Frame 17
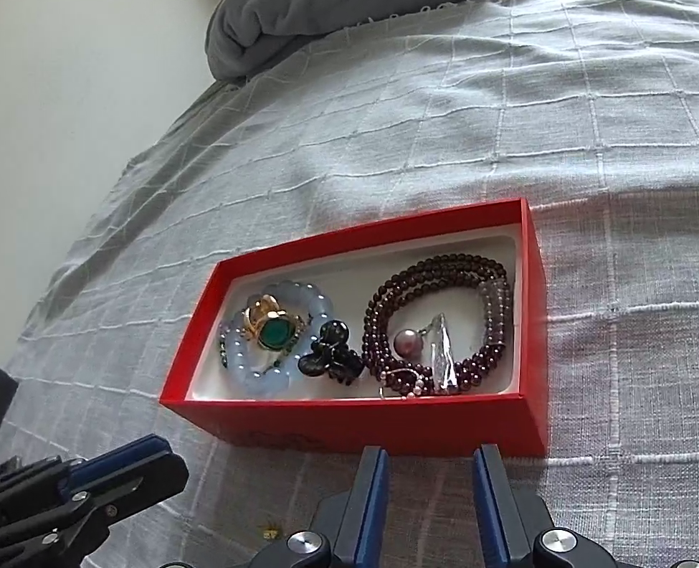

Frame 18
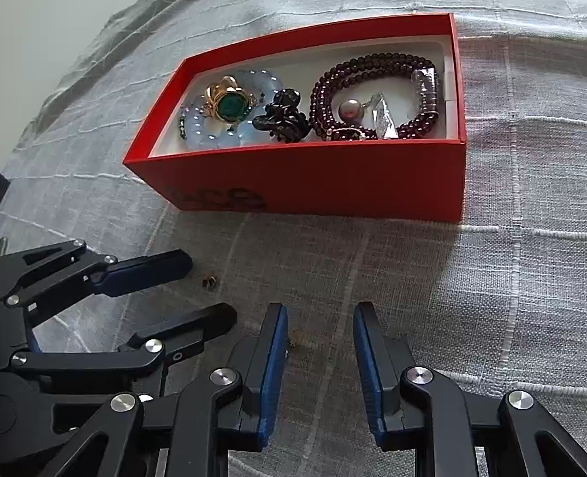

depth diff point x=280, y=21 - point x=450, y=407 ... 21 cm.
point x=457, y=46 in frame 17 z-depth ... 46 cm.
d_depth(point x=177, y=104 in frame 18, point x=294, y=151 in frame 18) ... 8 cm.
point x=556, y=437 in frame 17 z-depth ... 16 cm.
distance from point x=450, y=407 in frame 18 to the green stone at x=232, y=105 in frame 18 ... 17 cm.
